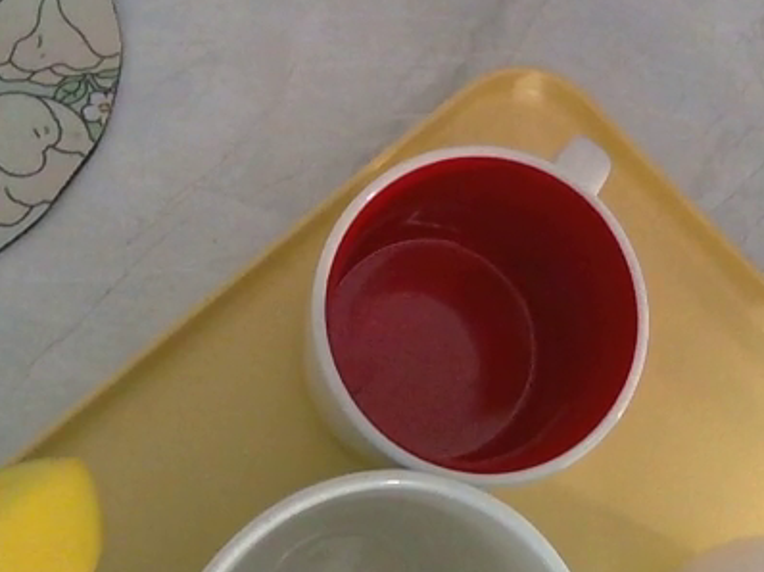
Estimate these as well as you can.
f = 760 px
**Question:** Scanning the photo bottom row first and moving up, which gets encountered later, the white cup at pixel <405, 571> or the red-lined cup at pixel <477, 344>?
**Answer:** the red-lined cup

**Question:** If the image is revealed gradually from the bottom up, which of the white cup at pixel <405, 571> or the red-lined cup at pixel <477, 344> appears last?
**Answer:** the red-lined cup

